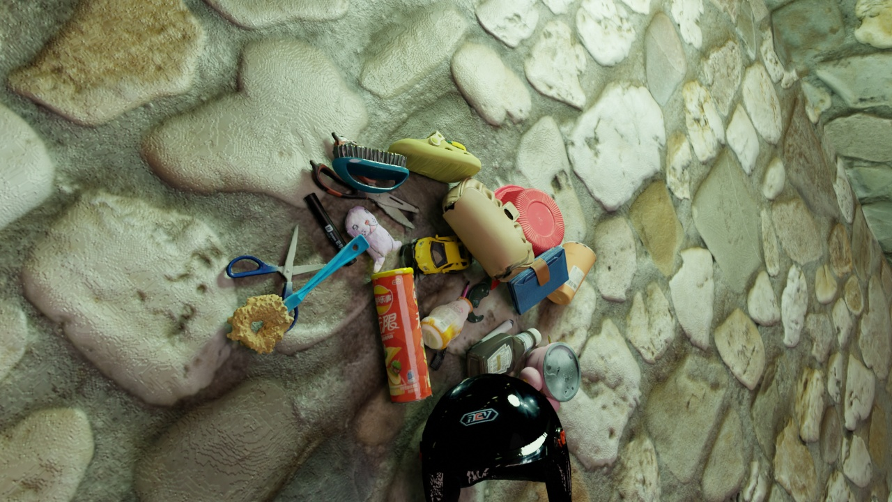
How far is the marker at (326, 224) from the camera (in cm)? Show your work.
Opposite edges: (308, 194), (351, 264)
Physical span across the view: about 13.3 cm
Span in the image = sqrt((351 - 308)^2 + (264 - 194)^2) = 82 px
Focal length: about 640 px
Depth = focal length * physical span / span in the image = 640 * 13.3 / 82 = 103.8 cm
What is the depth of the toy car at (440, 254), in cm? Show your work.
Opposite edges: (411, 254), (470, 255)
Physical span across the view: about 10.5 cm
Span in the image = sqrt((470 - 411)^2 + (255 - 254)^2) = 59 px
Depth = focal length * physical span / span in the image = 640 * 10.5 / 59 = 113.9 cm
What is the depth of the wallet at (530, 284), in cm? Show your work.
Opposite edges: (511, 300), (566, 258)
Physical span across the view: about 13.6 cm
Span in the image = sqrt((566 - 511)^2 + (300 - 258)^2) = 69 px
Depth = focal length * physical span / span in the image = 640 * 13.6 / 69 = 126.1 cm
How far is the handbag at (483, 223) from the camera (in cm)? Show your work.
Opposite edges: (458, 183), (525, 269)
Physical span across the view: about 19.9 cm
Span in the image = sqrt((525 - 458)^2 + (269 - 183)^2) = 109 px
Depth = focal length * physical span / span in the image = 640 * 19.9 / 109 = 116.8 cm
